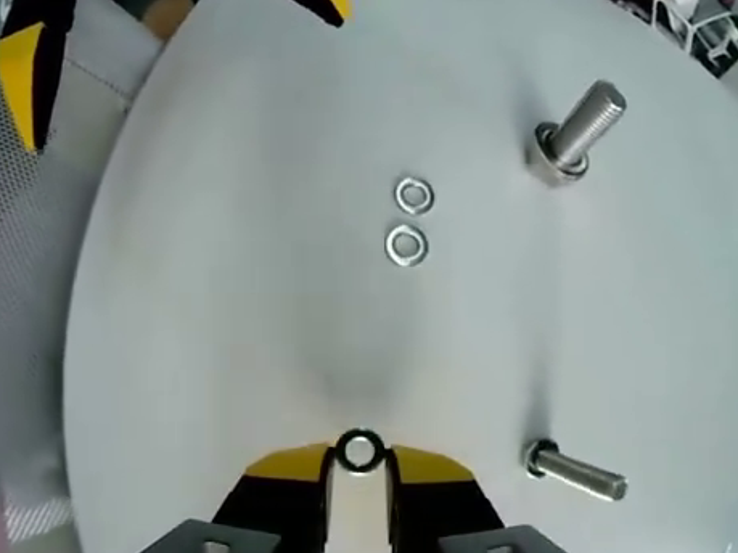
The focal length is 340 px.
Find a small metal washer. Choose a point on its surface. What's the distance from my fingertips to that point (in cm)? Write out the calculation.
Where the fingertips would meet: at (354, 455), depth ≈ 12.5 cm
Small metal washer: at (405, 261), depth ≈ 14.3 cm
Ahead = object depth - fingertip depth = 14.3 - 12.5 = 1.8 cm
Right of the fingertips ≈ 2.2 cm
Down from the fingertips ≈ -7.8 cm
Straight-line distance = √(ahead² + right² + down²) = √(1.8² + 2.2² + (-7.8)²) = 8.3 cm
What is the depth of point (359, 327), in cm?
13.9
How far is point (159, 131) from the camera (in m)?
0.163
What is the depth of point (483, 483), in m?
0.124
